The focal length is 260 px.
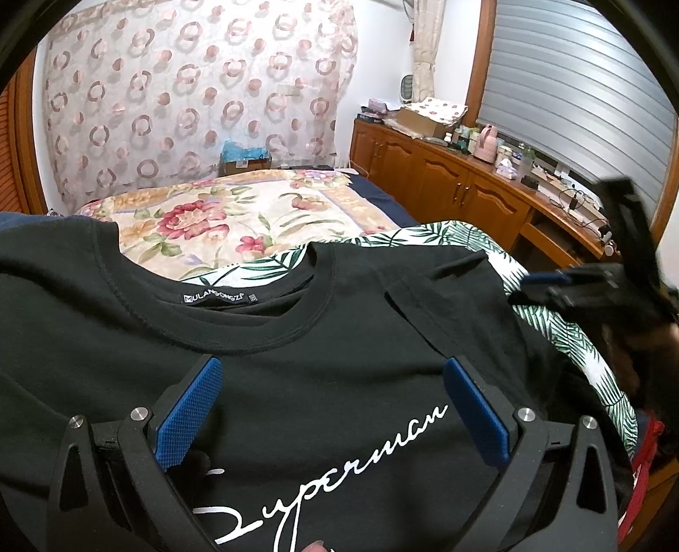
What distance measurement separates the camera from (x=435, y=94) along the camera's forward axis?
1.541m

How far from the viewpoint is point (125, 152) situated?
3.720 ft

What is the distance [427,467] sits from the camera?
0.122 m

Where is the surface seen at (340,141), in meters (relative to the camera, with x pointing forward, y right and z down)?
(1.900, 0.014, -1.065)

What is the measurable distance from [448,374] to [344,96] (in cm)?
209.5

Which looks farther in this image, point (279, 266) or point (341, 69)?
point (341, 69)

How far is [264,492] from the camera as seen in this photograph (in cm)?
9.5

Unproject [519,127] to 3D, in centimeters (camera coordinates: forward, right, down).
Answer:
(116.4, 112.5, -92.8)

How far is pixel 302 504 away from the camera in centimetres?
9.6

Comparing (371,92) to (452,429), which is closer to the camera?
(452,429)

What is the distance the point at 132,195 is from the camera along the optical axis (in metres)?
0.836

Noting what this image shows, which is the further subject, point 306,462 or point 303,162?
point 303,162

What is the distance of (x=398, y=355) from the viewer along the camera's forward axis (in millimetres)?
180

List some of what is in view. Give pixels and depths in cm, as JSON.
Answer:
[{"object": "floral bedspread", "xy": [235, 215], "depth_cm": 83.8}, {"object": "black T-shirt", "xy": [321, 340], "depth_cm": 17.6}, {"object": "wooden cabinet", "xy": [446, 177], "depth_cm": 131.0}]

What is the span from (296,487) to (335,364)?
0.270 feet

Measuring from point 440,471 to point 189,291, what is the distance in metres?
0.205

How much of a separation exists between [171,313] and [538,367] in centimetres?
29.3

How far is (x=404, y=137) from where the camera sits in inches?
58.92
